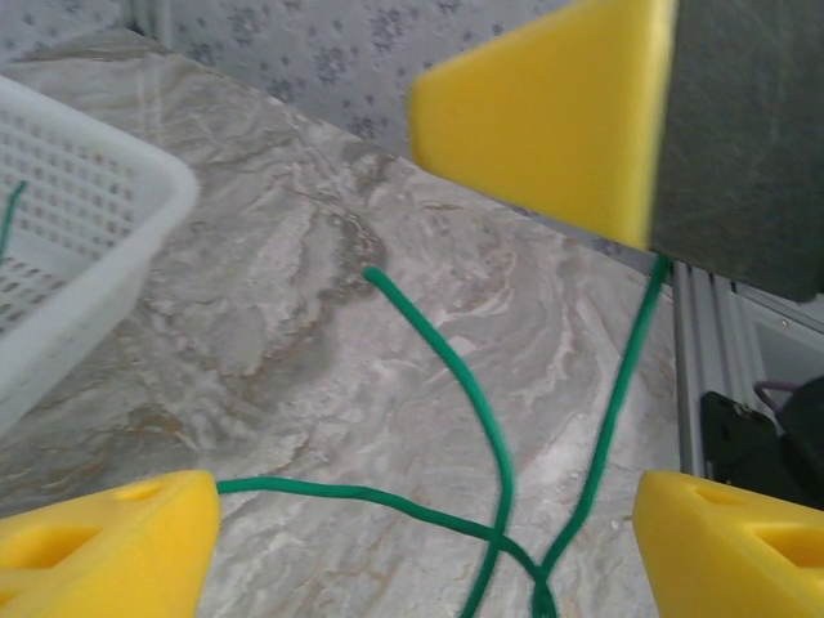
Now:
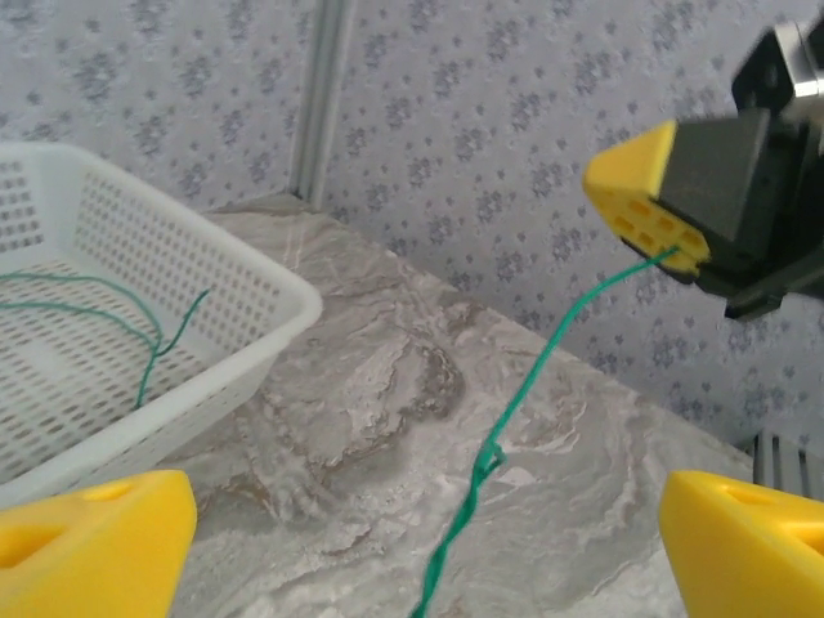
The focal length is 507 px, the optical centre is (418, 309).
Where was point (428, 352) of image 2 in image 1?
[339, 219]
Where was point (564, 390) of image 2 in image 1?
[492, 243]
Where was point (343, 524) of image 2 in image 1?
[277, 438]
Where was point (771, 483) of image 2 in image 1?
[689, 308]
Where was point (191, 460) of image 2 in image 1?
[69, 402]
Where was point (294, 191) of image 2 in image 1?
[130, 23]
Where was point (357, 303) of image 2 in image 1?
[244, 169]
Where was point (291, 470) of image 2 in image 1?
[203, 389]
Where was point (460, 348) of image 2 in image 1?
[375, 210]
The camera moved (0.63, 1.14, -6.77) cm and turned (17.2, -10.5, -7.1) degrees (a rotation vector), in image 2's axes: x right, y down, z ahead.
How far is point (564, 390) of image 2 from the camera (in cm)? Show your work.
In image 1: (492, 243)
Lens distortion: small
Without the rotation = (492, 243) rotated by (-17.2, 10.5, 7.1) degrees = (591, 413)
Parallax in x = 591 - 564 = 27 px
Pixels from centre = 591 - 418 = 173 px
Depth = (focal length · move right - pixels from centre · move ahead) / parallax = (507 · 0.63 - 173 · (-6.77)) / 27 = (319.41 - (-1171.21)) / 27 = 1490.62 / 27 = 55.2 cm
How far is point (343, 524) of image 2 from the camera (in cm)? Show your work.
In image 1: (277, 438)
Lens distortion: small
Without the rotation = (277, 438) rotated by (-17.2, 10.5, 7.1) degrees = (336, 595)
Parallax in y = 595 - 524 = 71 px
Pixels from centre = 595 - 309 = 286 px
Depth = (focal length · move down - pixels from centre · move ahead) / parallax = (507 · 1.14 - 286 · (-6.77)) / 71 = (577.98 - (-1936.22)) / 71 = 2514.2 / 71 = 35.4 cm
